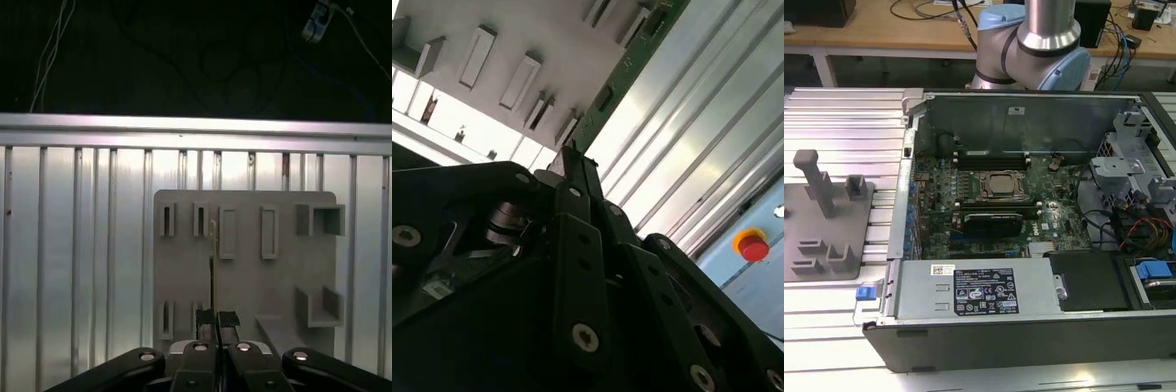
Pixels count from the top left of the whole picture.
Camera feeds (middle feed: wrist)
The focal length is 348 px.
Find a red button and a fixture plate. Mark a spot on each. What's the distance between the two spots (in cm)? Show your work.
Red button: at (753, 245), depth ≈ 37.5 cm
Fixture plate: at (528, 17), depth ≈ 30.8 cm
Gap in the image plane ≈ 32.3 cm
Depth gap = 37.5 − 30.8 = 6.7 cm
Straight-line distance = √(gap in the image plane² + depth gap²) = √(32.3² + 6.7²) = 33.0 cm
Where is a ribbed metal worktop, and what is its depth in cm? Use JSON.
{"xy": [710, 113], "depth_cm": 35.5}
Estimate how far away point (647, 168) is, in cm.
39.0
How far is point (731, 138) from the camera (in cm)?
37.0
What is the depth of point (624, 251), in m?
0.10
